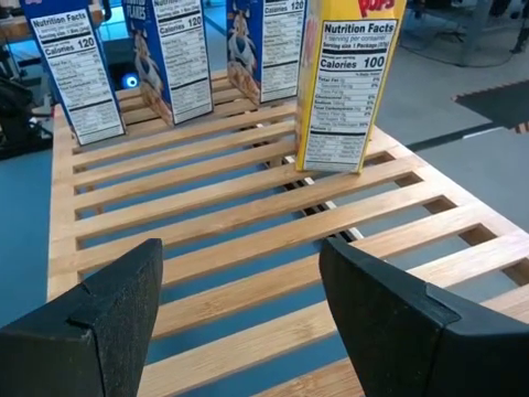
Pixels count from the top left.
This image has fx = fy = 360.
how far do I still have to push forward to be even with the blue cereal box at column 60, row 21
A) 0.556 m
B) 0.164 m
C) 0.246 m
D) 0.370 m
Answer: B
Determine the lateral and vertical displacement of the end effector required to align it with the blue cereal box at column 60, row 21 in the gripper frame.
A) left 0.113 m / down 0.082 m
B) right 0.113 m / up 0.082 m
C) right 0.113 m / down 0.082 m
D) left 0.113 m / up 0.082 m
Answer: D
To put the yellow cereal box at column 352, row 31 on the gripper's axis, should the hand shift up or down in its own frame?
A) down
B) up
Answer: B
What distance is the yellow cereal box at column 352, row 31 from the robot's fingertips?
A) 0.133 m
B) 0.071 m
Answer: A
